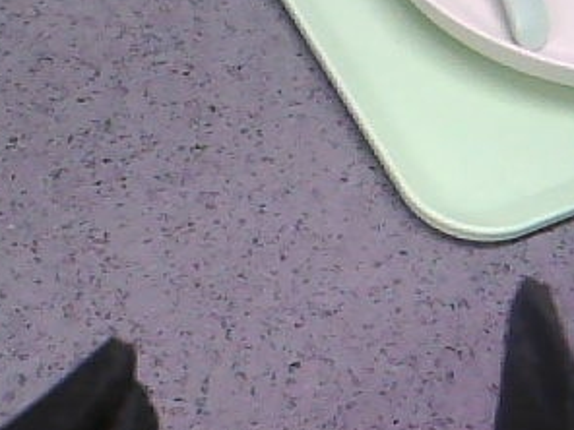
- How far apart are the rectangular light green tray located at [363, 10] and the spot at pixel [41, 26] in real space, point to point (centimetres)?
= 14.0
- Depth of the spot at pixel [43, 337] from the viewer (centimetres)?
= 33.1
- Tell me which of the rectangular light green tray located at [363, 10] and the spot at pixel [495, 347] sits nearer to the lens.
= spot at pixel [495, 347]
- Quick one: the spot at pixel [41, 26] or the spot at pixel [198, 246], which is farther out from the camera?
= spot at pixel [41, 26]
